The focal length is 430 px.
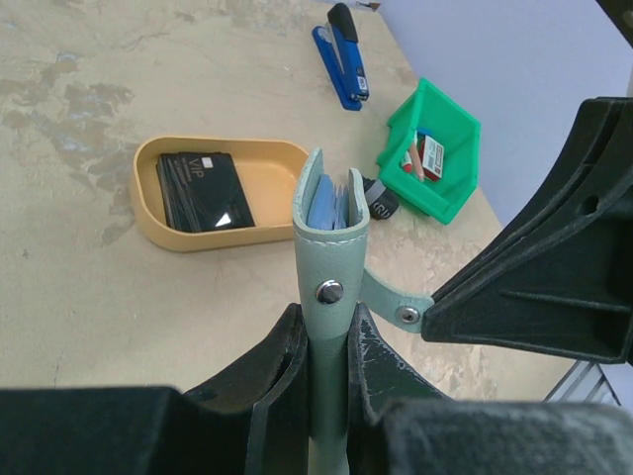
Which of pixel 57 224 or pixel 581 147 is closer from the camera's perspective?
pixel 581 147

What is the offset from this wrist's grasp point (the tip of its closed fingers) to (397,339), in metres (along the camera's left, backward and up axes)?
(-0.087, -0.332, -0.091)

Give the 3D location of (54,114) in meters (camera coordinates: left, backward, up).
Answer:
(0.232, -0.399, 0.110)

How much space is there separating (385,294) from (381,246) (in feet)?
1.191

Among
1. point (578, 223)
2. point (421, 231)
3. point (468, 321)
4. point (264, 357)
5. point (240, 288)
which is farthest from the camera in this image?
point (421, 231)

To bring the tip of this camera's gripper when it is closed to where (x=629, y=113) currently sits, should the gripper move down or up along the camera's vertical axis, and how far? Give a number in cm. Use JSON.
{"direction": "up", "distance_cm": 7.1}

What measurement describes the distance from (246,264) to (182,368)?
0.114 m

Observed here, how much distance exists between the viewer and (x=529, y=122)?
645 mm

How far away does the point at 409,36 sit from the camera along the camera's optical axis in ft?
2.565

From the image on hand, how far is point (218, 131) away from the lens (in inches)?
18.95

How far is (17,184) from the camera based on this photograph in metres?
0.359

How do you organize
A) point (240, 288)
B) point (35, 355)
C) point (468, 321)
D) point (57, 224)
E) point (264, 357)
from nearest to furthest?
point (264, 357) < point (468, 321) < point (35, 355) < point (57, 224) < point (240, 288)

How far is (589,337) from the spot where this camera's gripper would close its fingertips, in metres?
0.110

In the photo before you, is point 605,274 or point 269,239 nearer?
point 605,274

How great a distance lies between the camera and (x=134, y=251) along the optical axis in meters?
0.380

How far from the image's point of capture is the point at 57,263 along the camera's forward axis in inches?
13.70

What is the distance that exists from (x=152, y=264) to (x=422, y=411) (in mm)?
382

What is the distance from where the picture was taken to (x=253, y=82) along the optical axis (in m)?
0.542

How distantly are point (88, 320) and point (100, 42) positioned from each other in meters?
0.292

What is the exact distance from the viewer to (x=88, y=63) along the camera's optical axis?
43.8 centimetres

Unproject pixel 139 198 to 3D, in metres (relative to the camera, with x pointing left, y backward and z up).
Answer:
(0.142, -0.358, 0.032)

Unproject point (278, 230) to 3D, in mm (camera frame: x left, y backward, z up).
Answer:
(36, -420, 7)

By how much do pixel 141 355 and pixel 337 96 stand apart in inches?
17.14

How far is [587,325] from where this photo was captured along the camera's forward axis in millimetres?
166

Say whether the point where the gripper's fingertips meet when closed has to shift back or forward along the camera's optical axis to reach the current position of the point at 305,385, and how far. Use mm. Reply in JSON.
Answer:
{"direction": "back", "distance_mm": 70}

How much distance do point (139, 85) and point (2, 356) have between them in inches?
11.14

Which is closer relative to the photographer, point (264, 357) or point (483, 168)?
point (264, 357)
